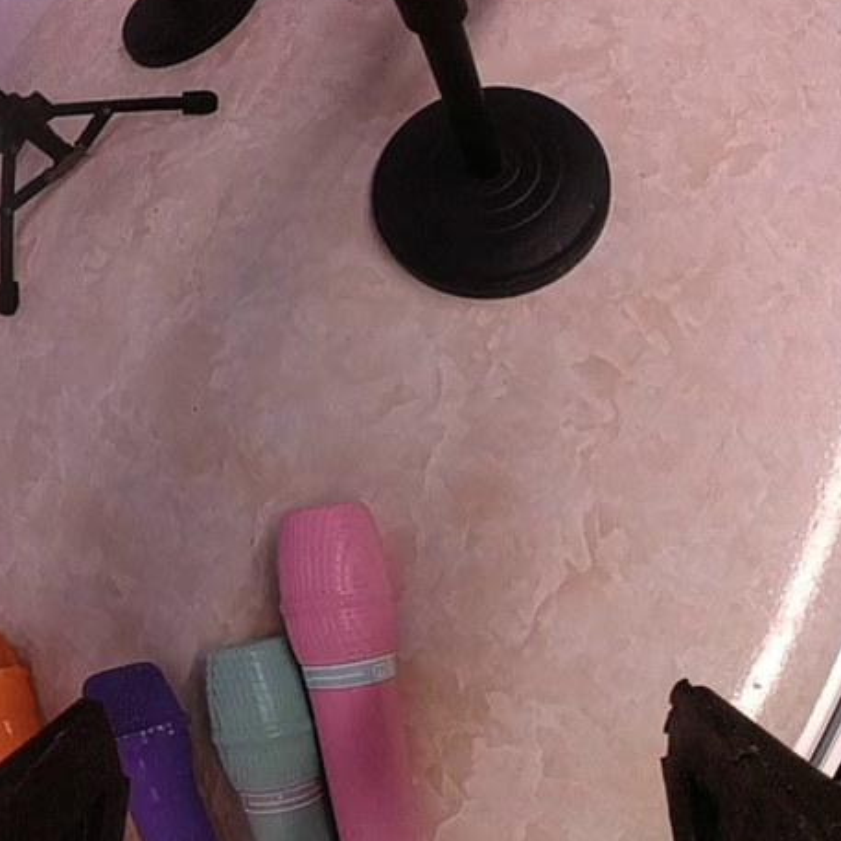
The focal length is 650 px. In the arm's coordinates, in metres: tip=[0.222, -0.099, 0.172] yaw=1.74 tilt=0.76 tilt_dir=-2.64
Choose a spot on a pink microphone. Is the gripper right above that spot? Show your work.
Pink microphone: at (335, 587)
Going straight down, the gripper lands at: (515, 638)
Error right in the image ≈ -0.060 m
Error up in the image ≈ 0.023 m
Image right, in the arm's axes = (cos(yaw), sin(yaw)) = (cos(1.74), sin(1.74)) = (-0.168, 0.986)
Image up, in the arm's axes = (-sin(yaw), cos(yaw)) = (-0.986, -0.168)
Move = error right × image right + error up × image up = -0.060 × (-0.168, 0.986) + 0.023 × (-0.986, -0.168) = (-0.013, -0.063) m
Target = tip + move = (0.222, -0.099) + (-0.013, -0.063) = (0.209, -0.162) m
Length of the move = √((-0.013)² + (-0.063)²) = 0.064 m
Lined up (within 0.02 m)? 0.064 ≥ 0.02, so no
